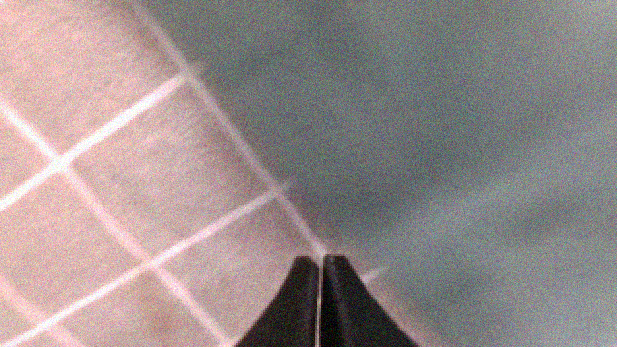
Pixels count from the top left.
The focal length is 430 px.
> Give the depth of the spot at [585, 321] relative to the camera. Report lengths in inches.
5.3 inches
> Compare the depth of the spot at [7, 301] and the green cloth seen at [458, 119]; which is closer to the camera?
The green cloth seen at [458, 119]
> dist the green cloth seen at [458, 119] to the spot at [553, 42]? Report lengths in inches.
1.1 inches
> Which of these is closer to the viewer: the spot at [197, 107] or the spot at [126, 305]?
The spot at [197, 107]
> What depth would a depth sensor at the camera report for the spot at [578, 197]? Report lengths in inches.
4.6 inches
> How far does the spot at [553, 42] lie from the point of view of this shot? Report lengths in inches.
4.0 inches
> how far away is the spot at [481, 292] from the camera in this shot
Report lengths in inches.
5.2 inches
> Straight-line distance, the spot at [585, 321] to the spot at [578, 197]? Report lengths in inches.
1.7 inches
